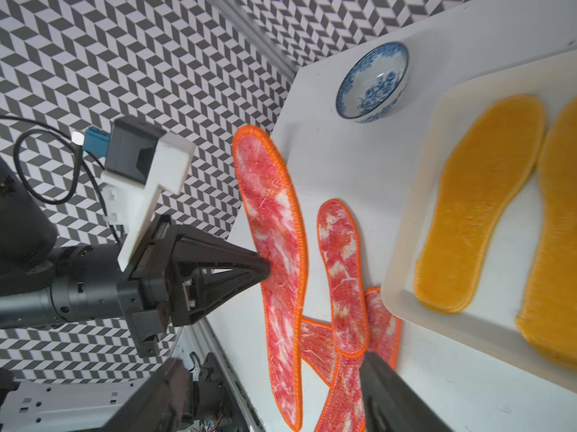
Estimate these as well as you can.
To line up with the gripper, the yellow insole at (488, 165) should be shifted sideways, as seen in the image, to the left.
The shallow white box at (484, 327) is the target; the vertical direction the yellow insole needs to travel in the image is down.
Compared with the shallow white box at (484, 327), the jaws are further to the left in the image.
